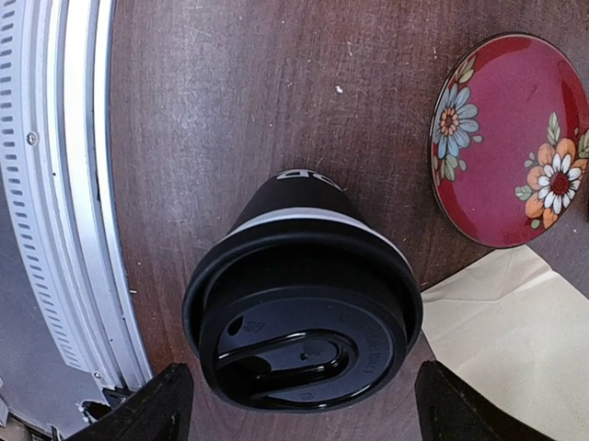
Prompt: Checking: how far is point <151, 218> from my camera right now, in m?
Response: Somewhere near 0.212 m.

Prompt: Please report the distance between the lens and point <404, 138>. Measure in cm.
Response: It's roughly 19.2 cm from the lens.

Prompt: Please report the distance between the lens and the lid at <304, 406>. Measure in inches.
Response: Close to 4.2 in.

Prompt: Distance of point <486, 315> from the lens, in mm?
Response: Estimated at 182 mm.

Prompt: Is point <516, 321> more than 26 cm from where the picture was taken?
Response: no

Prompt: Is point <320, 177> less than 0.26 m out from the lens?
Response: yes

